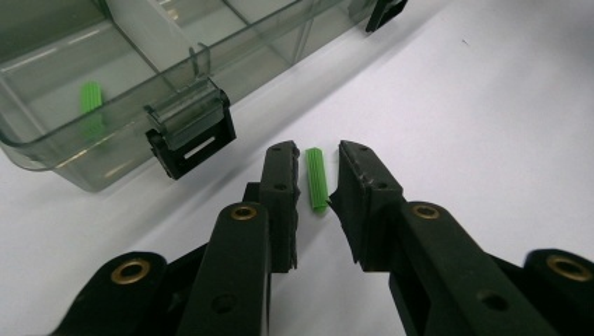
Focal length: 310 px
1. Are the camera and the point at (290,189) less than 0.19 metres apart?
Yep.
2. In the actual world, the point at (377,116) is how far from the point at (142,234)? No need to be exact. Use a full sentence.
In the real scene, the point at (377,116) and the point at (142,234) are separated by 0.11 metres, point to point.
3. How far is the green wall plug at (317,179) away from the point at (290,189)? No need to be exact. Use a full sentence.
In the real scene, the green wall plug at (317,179) and the point at (290,189) are separated by 0.05 metres, point to point.
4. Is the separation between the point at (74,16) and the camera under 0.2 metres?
Yep.
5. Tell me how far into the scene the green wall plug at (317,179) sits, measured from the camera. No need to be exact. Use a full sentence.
Measured from the camera, the green wall plug at (317,179) is 0.12 metres away.
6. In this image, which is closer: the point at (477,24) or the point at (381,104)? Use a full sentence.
Depth-wise, of the point at (477,24) and the point at (381,104), the nearer is the point at (381,104).
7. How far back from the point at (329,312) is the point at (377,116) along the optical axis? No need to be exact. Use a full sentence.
The difference in camera distance, the point at (377,116) minus the point at (329,312), is 0.04 metres.
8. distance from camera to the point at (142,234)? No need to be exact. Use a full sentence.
From the viewpoint of this photo, the point at (142,234) is 0.10 metres away.
